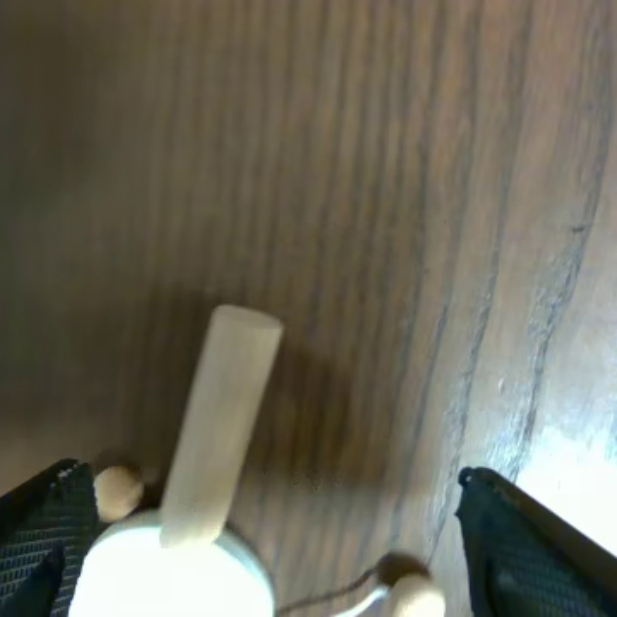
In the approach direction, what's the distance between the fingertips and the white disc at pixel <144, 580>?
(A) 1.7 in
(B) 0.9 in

(B)

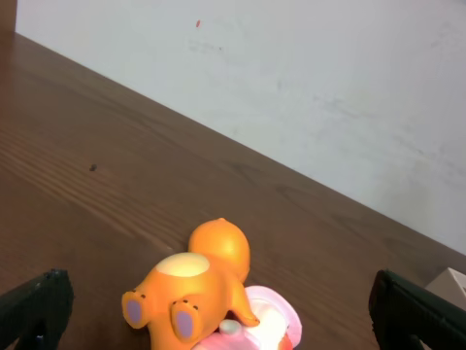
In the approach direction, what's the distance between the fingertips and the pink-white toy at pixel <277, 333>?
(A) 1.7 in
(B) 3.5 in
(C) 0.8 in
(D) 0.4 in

(B)

